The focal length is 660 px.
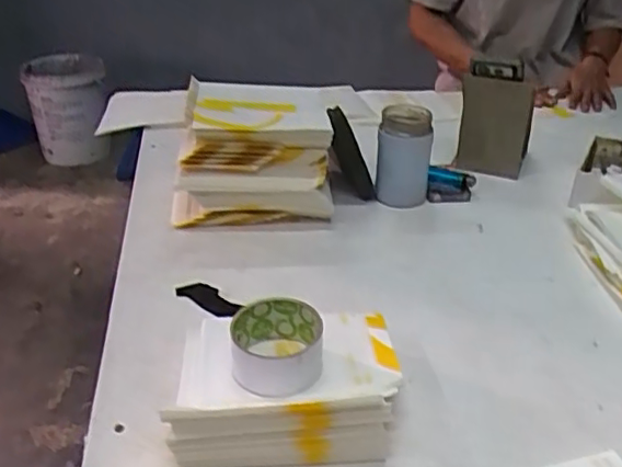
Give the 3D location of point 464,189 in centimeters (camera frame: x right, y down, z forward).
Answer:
(23.9, -6.9, 102.7)

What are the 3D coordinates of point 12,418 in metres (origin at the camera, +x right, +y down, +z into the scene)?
(-0.753, 0.465, 1.670)

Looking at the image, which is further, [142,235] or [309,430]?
[142,235]

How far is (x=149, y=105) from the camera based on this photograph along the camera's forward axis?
61.84 inches

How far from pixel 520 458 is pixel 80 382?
4.661 feet

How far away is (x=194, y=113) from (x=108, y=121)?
0.595 meters

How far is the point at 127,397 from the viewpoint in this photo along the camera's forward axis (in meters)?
0.639

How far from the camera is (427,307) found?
29.88 inches

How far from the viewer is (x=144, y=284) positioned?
2.692 ft

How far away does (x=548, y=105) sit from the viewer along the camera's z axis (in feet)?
4.845

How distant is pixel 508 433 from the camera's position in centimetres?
59.0

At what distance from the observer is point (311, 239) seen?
3.122 feet

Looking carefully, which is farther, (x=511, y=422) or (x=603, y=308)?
(x=603, y=308)

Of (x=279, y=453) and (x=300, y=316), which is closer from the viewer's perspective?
(x=279, y=453)

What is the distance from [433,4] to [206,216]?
4.348 ft

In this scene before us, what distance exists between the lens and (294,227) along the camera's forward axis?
96.0 centimetres

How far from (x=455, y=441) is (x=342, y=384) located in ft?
0.364

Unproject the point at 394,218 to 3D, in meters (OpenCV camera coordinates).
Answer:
(0.124, -0.022, 0.978)

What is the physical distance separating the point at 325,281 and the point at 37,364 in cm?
134.4

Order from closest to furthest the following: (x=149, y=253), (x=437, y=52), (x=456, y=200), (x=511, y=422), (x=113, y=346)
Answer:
(x=511, y=422) → (x=113, y=346) → (x=149, y=253) → (x=456, y=200) → (x=437, y=52)

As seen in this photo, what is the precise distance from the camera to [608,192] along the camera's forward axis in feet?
3.073

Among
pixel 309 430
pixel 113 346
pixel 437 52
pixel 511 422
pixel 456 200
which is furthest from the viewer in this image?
pixel 437 52

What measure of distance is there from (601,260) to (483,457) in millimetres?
364
